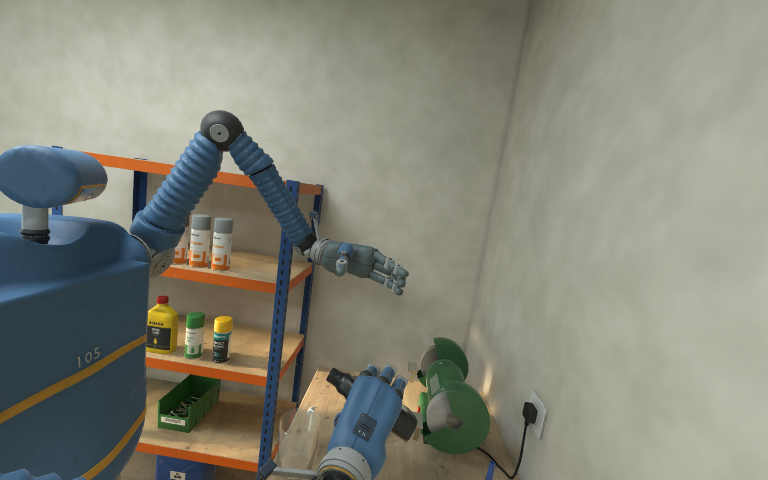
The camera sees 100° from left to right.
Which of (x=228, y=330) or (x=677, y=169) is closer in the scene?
(x=677, y=169)

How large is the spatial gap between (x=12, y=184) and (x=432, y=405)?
39.76 inches

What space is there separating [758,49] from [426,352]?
1.032 m

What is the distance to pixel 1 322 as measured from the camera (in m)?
0.539

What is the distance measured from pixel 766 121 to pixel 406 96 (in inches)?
48.37

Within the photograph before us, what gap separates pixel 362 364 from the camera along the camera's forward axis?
1638mm

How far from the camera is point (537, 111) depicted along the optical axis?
1.140m

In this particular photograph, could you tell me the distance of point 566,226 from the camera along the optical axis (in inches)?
32.67

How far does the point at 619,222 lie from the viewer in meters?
0.634

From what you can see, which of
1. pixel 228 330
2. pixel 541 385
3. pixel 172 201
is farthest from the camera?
pixel 228 330

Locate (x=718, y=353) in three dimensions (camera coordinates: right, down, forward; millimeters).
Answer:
(429, 146, 414)

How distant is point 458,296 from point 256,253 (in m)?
1.012

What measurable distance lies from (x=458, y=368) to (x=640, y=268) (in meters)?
0.647

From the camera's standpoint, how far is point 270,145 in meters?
1.517

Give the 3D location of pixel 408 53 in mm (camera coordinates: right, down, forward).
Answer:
(109, -828, 1432)

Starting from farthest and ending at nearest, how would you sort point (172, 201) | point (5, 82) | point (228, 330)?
point (5, 82) > point (228, 330) > point (172, 201)

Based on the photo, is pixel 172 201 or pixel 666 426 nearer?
pixel 666 426

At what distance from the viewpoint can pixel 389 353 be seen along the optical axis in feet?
5.324

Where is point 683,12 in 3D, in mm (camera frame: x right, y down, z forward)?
(514, -391, 554)

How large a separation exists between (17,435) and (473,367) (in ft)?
4.529

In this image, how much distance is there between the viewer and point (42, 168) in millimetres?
590

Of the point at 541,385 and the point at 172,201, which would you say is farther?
the point at 172,201

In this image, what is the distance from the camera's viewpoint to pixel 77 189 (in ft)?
2.052
